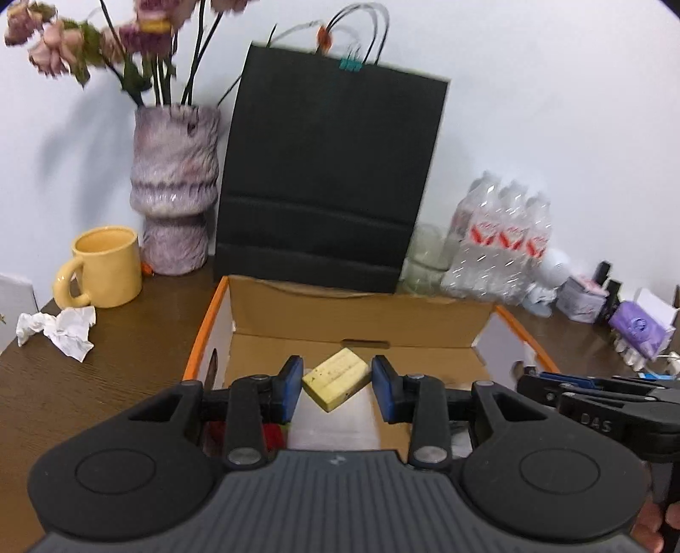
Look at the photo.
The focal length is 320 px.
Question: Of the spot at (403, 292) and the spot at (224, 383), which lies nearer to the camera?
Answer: The spot at (224, 383)

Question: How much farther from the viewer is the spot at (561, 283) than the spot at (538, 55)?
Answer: 15.2 centimeters

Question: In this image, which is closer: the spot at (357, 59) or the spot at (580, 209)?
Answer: The spot at (357, 59)

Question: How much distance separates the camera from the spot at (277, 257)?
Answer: 41.7 centimeters

